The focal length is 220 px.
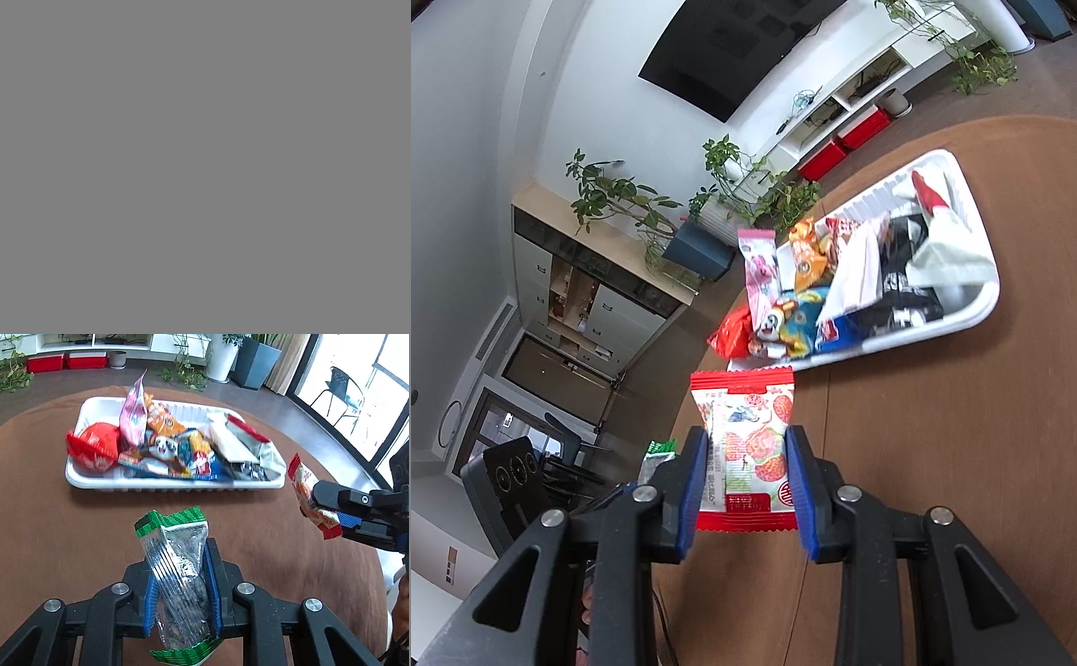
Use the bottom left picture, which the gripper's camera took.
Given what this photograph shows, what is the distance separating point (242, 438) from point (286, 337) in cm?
242.4

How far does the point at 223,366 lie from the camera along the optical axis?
1.86 meters

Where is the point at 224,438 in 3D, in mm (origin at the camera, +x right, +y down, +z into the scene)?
(27, -81, 288)

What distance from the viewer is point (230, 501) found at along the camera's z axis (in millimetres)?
319

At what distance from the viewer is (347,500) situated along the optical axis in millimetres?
176

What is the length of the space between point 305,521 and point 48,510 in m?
0.37

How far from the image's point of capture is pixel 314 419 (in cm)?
229.1

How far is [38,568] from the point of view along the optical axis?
6.69 inches

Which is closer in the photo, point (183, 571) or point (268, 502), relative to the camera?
point (183, 571)

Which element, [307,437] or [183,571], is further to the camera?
[307,437]

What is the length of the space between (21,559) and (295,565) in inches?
12.92

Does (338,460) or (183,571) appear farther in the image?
(338,460)

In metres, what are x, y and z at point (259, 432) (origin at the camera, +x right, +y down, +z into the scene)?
(0.133, -0.158, 0.506)

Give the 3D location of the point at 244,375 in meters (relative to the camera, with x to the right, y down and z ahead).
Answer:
(0.438, -1.245, 2.007)

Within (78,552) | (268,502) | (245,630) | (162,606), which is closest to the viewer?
(245,630)

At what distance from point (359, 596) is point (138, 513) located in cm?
35.2

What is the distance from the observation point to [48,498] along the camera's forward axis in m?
0.23

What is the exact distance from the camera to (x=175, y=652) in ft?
0.28

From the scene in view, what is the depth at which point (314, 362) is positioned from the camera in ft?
7.00

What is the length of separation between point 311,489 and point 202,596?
155mm

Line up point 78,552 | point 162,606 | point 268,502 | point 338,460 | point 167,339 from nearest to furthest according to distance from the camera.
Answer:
point 162,606
point 78,552
point 268,502
point 167,339
point 338,460

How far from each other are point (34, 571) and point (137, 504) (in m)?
0.15

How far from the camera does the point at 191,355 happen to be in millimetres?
1706
